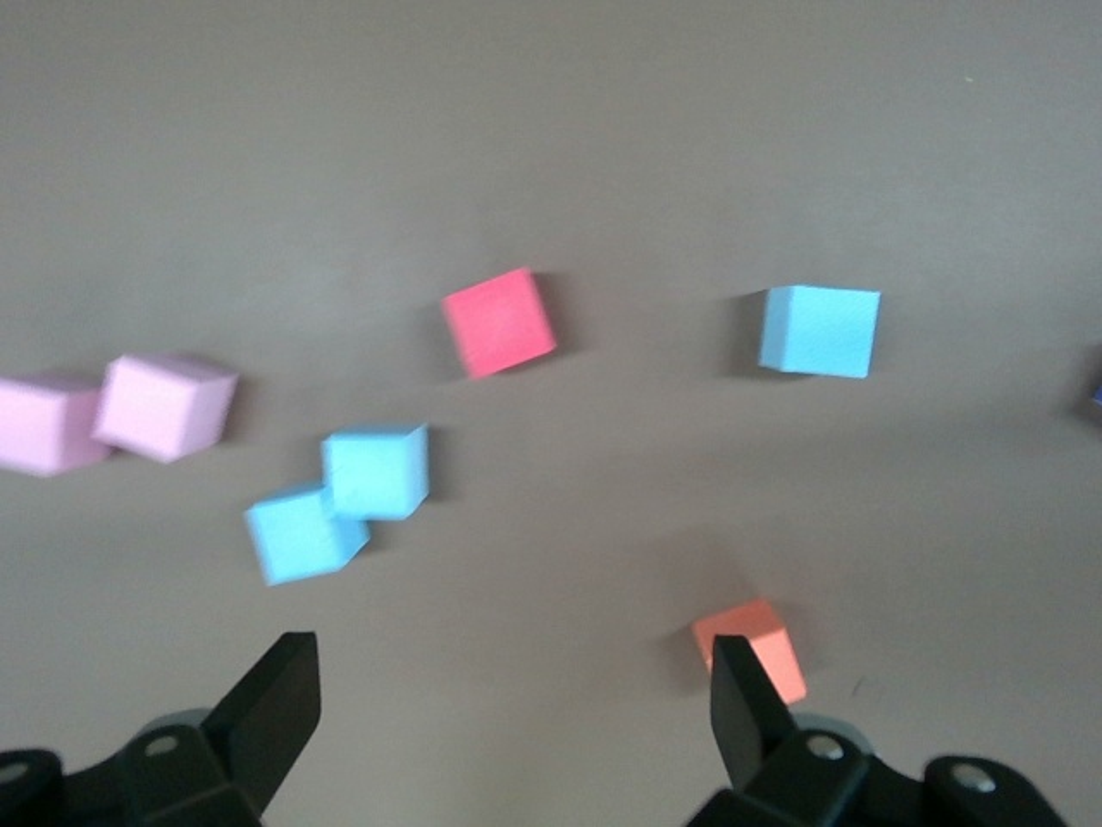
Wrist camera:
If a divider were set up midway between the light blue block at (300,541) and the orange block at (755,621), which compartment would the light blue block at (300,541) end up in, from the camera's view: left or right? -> left
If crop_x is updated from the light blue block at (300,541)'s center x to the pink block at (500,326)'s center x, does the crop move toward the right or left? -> right
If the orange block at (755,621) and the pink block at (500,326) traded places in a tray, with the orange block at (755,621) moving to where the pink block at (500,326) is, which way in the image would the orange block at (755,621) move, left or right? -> left
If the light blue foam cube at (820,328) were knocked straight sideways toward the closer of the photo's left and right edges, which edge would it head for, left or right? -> right
